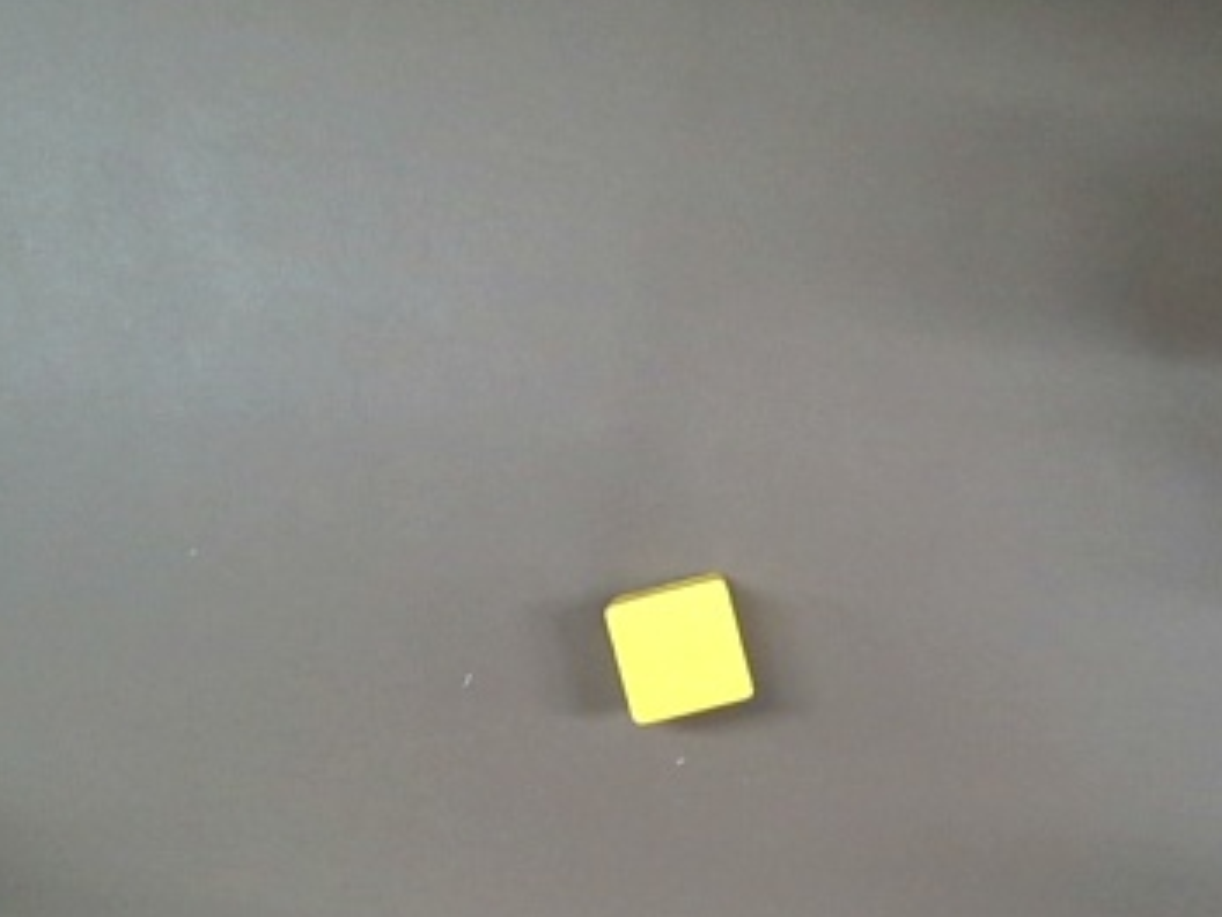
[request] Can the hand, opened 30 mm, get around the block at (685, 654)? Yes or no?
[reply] no
